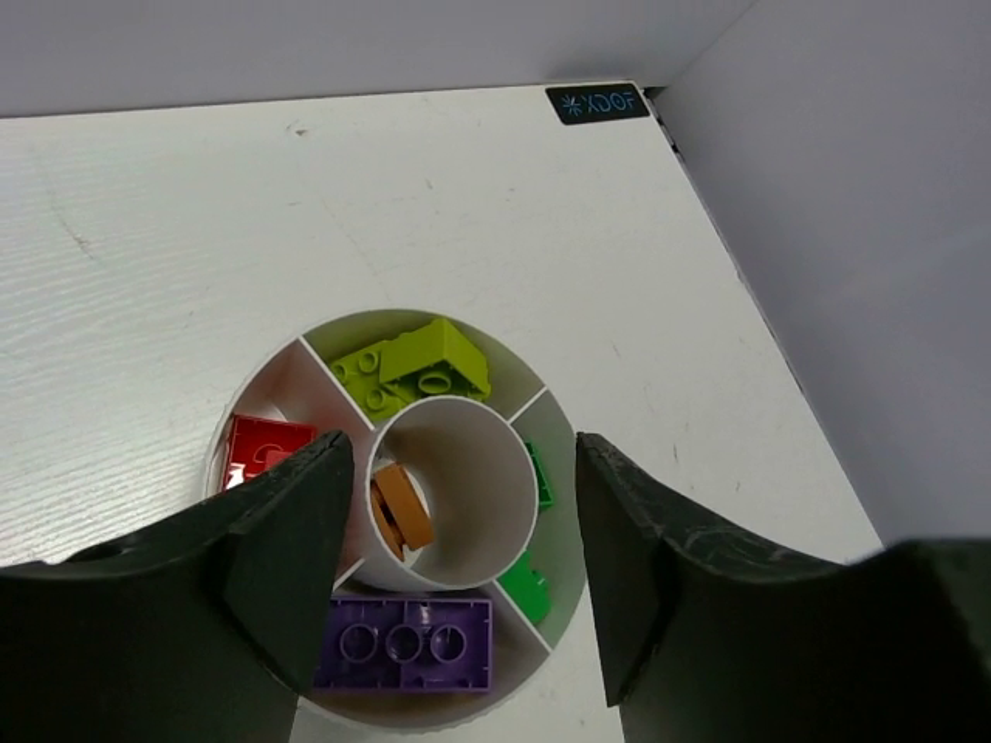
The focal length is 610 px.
The separation between the fingertips and the purple lego at (411, 646) measures 10.6 cm.
